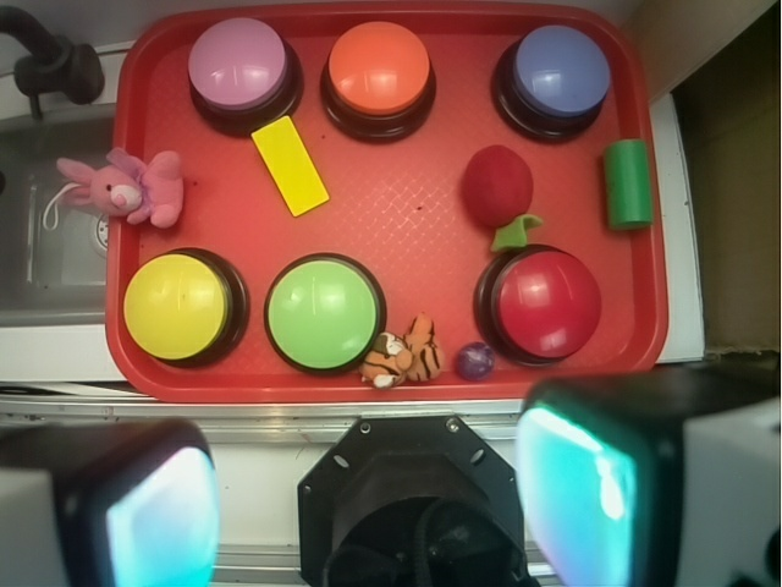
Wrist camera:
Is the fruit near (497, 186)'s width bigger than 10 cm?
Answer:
No
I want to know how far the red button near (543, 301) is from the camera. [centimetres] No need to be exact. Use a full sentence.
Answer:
In this image, the depth of the red button near (543, 301) is roughly 26 cm.
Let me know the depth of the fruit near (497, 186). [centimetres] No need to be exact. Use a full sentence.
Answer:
The camera is separated from the fruit near (497, 186) by 26 cm.
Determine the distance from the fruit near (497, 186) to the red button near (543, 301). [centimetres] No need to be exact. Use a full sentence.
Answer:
distance from the fruit near (497, 186) to the red button near (543, 301) is roughly 8 cm
